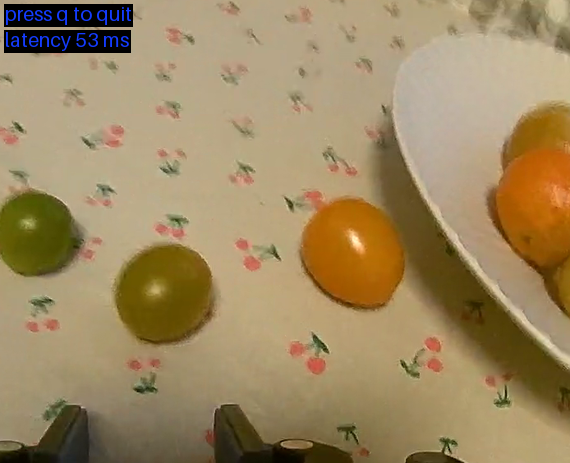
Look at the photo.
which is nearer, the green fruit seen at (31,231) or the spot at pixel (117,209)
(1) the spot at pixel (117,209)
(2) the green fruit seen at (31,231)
(2) the green fruit seen at (31,231)
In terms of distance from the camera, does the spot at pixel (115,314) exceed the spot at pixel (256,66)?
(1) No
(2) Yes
(1) No
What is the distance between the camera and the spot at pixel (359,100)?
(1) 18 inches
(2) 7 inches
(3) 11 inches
(3) 11 inches
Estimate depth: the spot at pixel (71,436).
4 inches
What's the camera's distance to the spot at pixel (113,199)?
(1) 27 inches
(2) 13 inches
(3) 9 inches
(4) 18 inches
(3) 9 inches
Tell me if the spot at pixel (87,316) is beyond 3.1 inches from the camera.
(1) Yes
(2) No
(1) Yes
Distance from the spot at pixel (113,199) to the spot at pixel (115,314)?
2 inches
